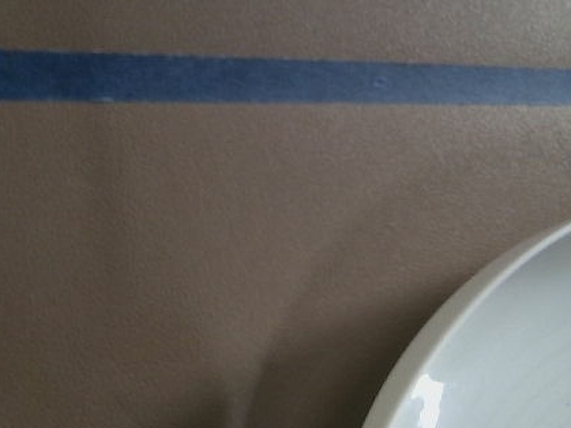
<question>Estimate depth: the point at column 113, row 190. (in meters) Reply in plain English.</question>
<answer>The range from the camera to the point at column 113, row 190 is 0.153 meters.</answer>
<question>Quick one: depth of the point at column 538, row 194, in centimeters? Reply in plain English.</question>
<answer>The z-distance from the camera to the point at column 538, row 194 is 20.5 centimeters.</answer>
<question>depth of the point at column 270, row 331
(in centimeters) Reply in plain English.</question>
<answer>The depth of the point at column 270, row 331 is 16.8 centimeters.</answer>
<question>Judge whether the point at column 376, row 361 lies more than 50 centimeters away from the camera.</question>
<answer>No.</answer>
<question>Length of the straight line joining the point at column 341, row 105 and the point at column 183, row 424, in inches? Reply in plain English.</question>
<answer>The distance from the point at column 341, row 105 to the point at column 183, row 424 is 3.7 inches.</answer>
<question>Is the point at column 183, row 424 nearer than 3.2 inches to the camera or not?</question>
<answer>No.</answer>
